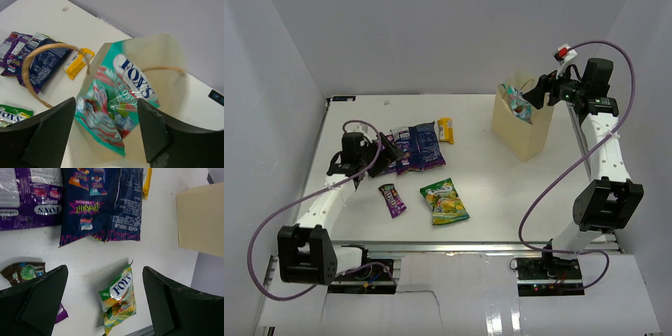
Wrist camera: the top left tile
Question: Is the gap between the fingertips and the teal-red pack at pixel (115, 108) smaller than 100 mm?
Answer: Yes.

